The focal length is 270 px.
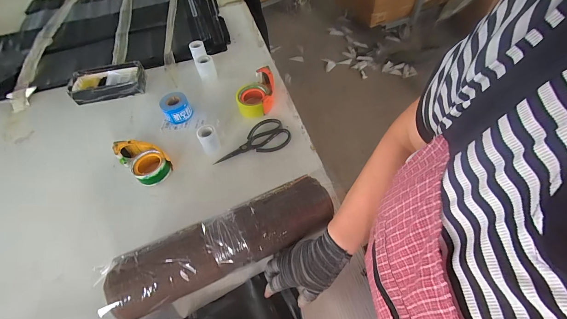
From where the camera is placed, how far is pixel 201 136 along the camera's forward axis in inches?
26.80

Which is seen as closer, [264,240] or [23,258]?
[264,240]

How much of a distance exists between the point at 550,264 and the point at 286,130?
0.614 meters

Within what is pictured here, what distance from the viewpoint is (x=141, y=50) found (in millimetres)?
1012

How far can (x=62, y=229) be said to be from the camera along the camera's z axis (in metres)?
0.646

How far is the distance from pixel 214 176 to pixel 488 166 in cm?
57.3

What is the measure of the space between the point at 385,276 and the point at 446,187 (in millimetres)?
119

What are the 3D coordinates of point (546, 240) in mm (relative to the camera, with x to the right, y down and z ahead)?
(156, 48, 160)

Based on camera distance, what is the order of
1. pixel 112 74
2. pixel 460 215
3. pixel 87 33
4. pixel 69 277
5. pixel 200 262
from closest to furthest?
pixel 460 215
pixel 200 262
pixel 69 277
pixel 112 74
pixel 87 33

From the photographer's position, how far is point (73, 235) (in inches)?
25.38

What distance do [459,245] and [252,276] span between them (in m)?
0.408

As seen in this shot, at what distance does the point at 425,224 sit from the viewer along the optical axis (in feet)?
0.809

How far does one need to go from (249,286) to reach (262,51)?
808 millimetres

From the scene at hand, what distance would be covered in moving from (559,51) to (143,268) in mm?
540

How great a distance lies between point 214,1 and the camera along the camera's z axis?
1252 mm

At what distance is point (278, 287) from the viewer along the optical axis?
45.8 centimetres

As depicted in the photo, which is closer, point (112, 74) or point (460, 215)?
point (460, 215)

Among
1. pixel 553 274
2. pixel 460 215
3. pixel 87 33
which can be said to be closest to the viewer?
pixel 553 274

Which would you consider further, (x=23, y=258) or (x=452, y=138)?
(x=23, y=258)

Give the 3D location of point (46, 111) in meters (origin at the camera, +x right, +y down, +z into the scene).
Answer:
(-0.783, -0.157, 0.886)

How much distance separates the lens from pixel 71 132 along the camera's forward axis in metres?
0.819

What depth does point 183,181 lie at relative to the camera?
658 mm

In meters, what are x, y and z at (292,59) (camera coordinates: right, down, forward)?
(0.084, -0.938, 2.526)
